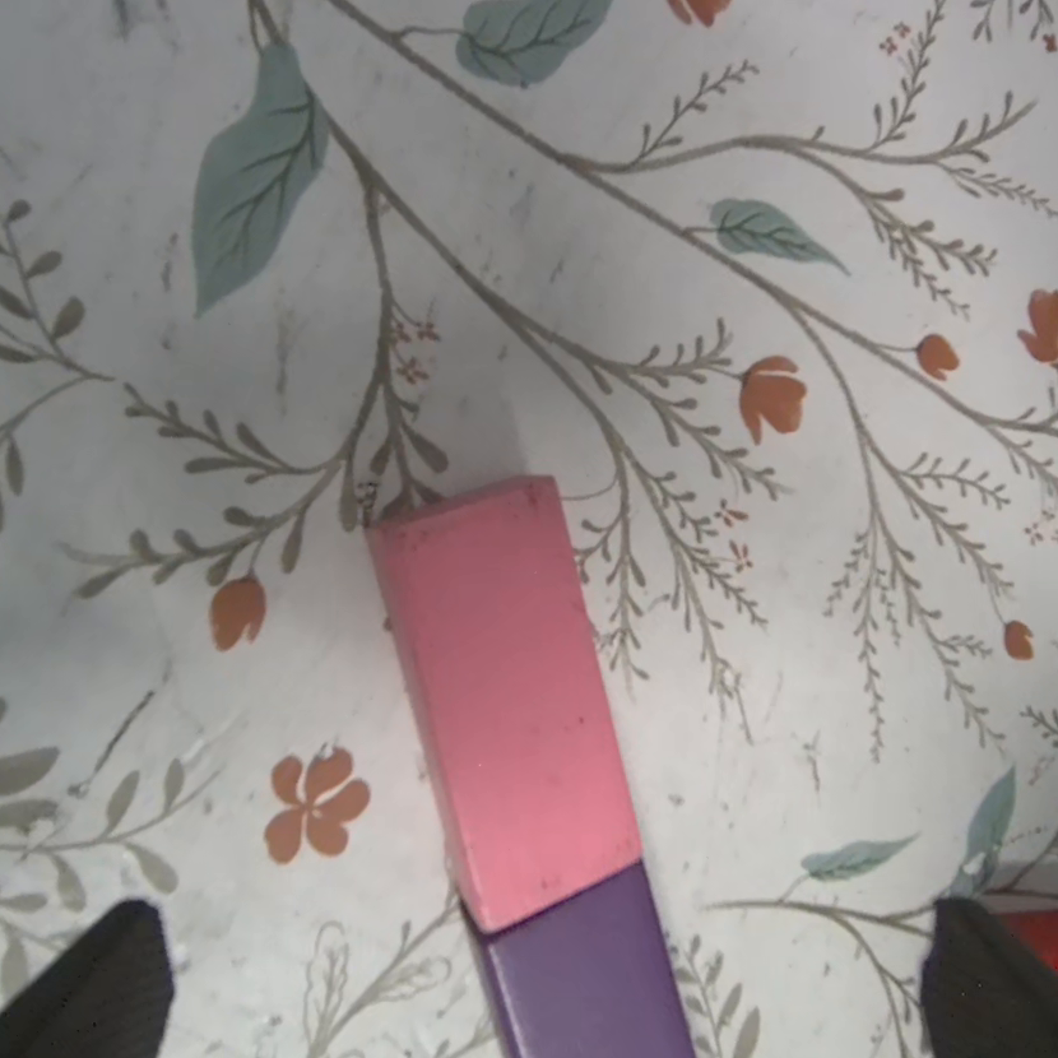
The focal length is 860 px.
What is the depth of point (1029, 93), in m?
0.187
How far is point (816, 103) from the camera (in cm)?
16.7
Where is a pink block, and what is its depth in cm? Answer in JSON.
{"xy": [477, 560], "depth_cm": 12.7}
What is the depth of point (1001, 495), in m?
0.184
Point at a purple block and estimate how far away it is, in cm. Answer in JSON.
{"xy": [595, 1038], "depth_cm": 13.4}
